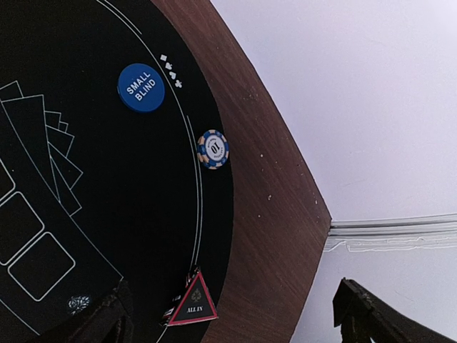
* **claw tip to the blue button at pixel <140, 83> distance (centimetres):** 19.1
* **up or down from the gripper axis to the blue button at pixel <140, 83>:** up
